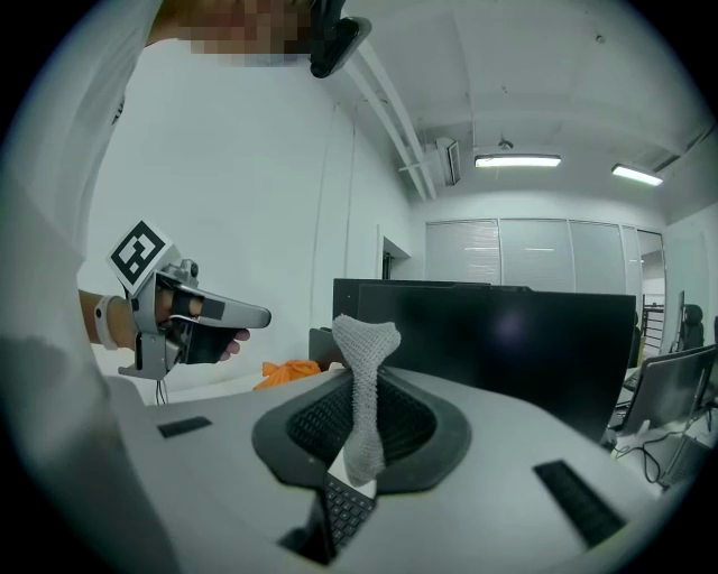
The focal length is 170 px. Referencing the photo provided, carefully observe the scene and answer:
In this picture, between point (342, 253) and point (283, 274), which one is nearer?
point (283, 274)

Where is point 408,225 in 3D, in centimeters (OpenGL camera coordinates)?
(82.6, 103.9, -279.9)

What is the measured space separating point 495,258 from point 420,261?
1190mm

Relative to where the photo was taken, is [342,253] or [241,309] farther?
[342,253]

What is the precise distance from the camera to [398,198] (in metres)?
2.376

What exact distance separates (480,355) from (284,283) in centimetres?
87.7

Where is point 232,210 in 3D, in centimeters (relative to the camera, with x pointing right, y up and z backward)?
(-55.5, 32.7, -59.6)

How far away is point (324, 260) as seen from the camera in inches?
43.49

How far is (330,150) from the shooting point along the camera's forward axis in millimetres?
1086

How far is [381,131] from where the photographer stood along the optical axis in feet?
6.206

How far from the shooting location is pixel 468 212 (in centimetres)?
237.8

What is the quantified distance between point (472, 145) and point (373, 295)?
3.376 m

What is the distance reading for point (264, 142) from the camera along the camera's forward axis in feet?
2.163

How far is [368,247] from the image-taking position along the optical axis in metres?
1.595

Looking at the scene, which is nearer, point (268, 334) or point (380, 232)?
point (268, 334)

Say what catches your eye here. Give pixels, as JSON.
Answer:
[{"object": "cloth", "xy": [360, 376]}]

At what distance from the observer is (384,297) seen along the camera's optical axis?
35.5 cm

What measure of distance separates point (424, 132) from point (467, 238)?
1777 mm
